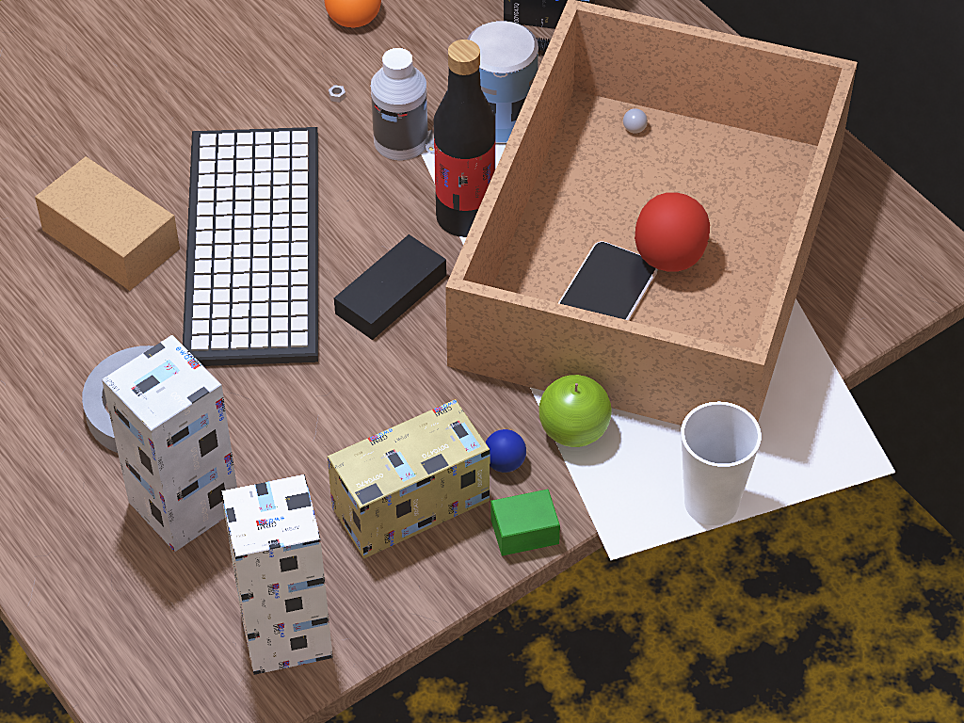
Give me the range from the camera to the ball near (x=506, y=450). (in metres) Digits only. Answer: 2.09
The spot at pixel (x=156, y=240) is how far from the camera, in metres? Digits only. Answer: 2.24
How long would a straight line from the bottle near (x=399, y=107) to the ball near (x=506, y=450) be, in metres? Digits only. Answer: 0.41
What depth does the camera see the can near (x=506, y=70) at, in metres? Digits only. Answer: 2.29
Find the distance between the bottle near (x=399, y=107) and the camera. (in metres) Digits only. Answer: 2.30
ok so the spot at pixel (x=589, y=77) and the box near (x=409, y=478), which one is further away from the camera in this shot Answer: spot at pixel (x=589, y=77)
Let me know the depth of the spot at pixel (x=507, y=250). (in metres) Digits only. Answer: 2.28
